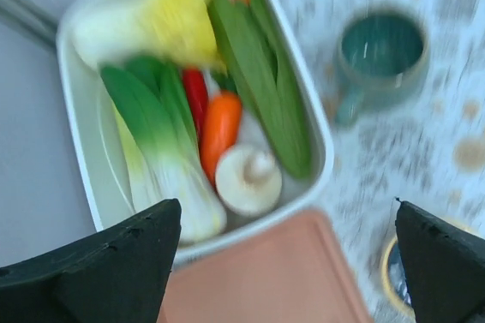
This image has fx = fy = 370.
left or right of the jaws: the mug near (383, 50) right
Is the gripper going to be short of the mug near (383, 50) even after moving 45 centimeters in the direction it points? no
